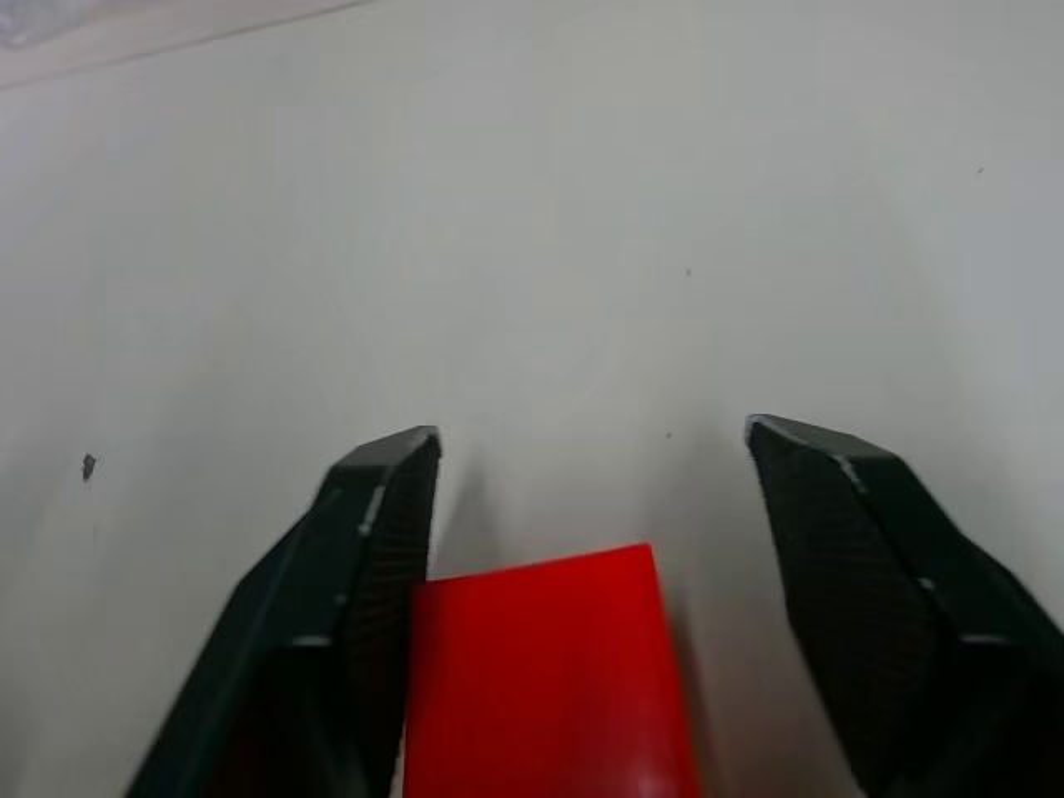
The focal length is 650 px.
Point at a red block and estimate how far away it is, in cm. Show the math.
Location: (549, 674)
Edge pixels: (411, 670), (677, 670)
Span in the image = 677 - 411 = 266 px
Actual span ≈ 3.0 cm
Depth = focal length × actual span / span in the image = 650 × 3.0 / 266 = 7.3 cm
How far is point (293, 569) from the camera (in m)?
0.06
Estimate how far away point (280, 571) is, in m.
0.06
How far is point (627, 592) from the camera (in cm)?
7.2
